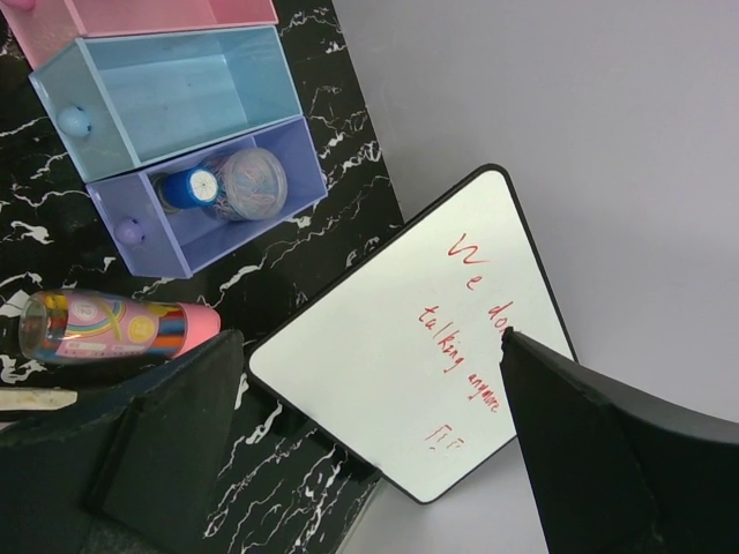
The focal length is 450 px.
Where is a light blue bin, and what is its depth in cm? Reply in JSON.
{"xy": [132, 103], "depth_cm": 34.4}
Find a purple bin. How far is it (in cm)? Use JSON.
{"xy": [159, 245], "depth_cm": 30.3}
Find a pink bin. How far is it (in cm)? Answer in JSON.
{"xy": [42, 23], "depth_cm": 26.5}
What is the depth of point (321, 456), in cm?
51.7
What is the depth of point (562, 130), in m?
0.484
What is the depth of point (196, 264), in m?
0.321
